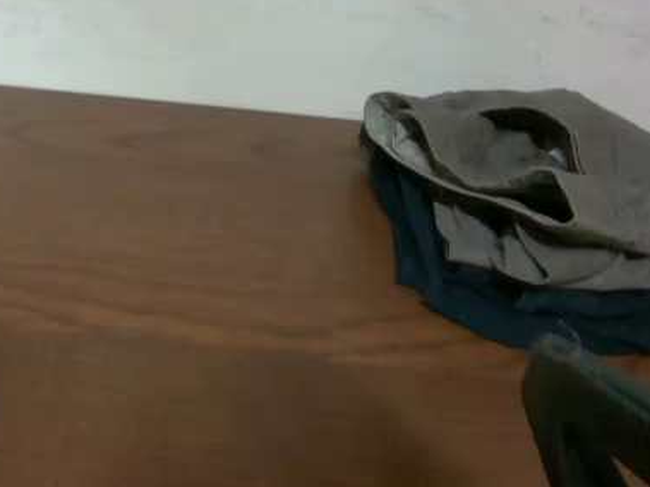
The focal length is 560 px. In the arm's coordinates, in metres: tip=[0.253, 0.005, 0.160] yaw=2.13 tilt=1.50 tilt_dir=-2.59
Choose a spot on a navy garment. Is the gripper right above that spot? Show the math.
Navy garment: at (594, 309)
Spot straight below the gripper: below the picture
Gap right in the picture ≈ 0.224 m
Gap up in the picture ≈ 0.197 m
Picture right, in the arm's axes = (cos(yaw), sin(yaw)) = (cos(2.13), sin(2.13)) = (-0.531, 0.848)
Picture up, in the arm's axes = (-sin(yaw), cos(yaw)) = (-0.848, -0.531)
Move = gap right × picture right + gap up × picture up = 0.224 × (-0.531, 0.848) + 0.197 × (-0.848, -0.531) = (-0.286, 0.085) m
New position = tip + move = (0.253, 0.005) + (-0.286, 0.085) = (-0.033, 0.090) m
Distance to move = √((-0.286)² + 0.085²) = 0.298 m
Lined up (within 0.02 m)? 0.298 ≥ 0.02, so no
